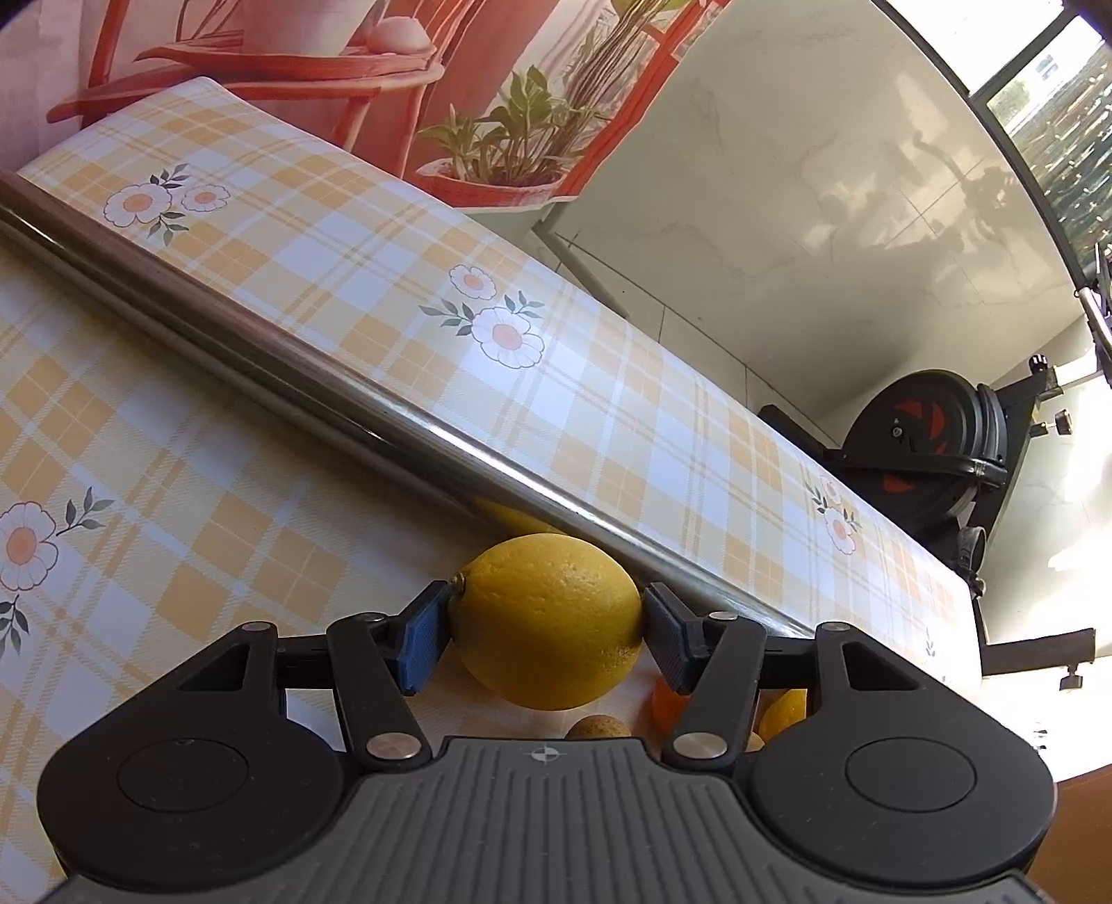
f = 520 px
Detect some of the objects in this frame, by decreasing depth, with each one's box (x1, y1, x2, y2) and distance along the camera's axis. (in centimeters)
1. metal bar: [532, 202, 629, 320], 109.5 cm
2. black exercise bike: [759, 245, 1112, 690], 91.2 cm
3. metal bar: [821, 449, 1008, 487], 79.8 cm
4. green potted plant: [411, 67, 594, 208], 73.8 cm
5. orange fruit: [651, 676, 690, 735], 18.0 cm
6. metal bar: [0, 171, 812, 636], 16.1 cm

